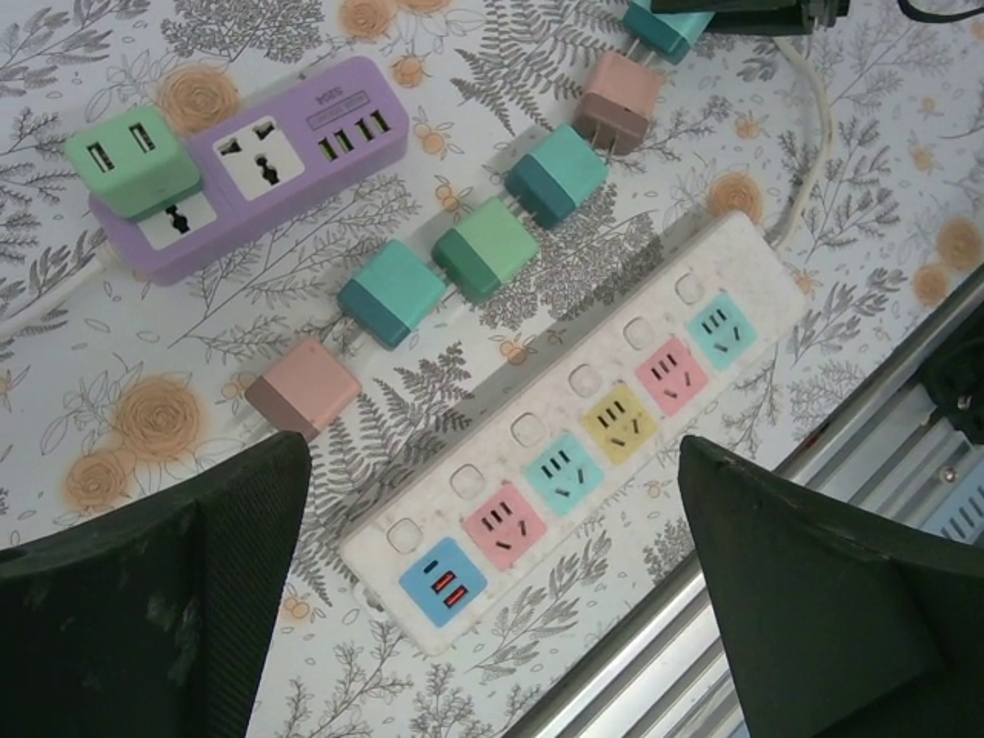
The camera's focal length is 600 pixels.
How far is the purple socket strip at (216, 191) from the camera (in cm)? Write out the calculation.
Actual size: about 15.7 cm
Opposite edges: (117, 247), (394, 94)
Size in the image = sqrt((394 - 117)^2 + (247 - 94)^2) = 316 px
Distance = focal length * actual size / size in the image = 600 * 15.7 / 316 = 29.8 cm
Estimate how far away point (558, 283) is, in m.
0.361
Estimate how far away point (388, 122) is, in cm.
31.5
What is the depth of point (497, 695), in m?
0.339
